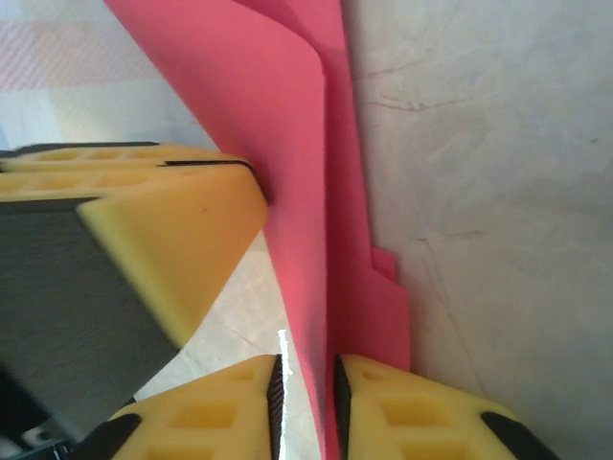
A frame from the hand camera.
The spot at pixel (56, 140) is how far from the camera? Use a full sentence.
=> Looking through the camera, the spot at pixel (56, 140) is about 27.3 cm away.
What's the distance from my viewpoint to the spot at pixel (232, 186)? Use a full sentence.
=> Relative to the camera, the spot at pixel (232, 186) sits at a depth of 8.5 cm.
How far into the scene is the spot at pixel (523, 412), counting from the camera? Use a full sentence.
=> The spot at pixel (523, 412) sits 6.7 cm from the camera.
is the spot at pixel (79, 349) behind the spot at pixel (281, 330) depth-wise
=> No
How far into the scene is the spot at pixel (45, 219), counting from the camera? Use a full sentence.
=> The estimated depth of the spot at pixel (45, 219) from the camera is 6.3 cm.
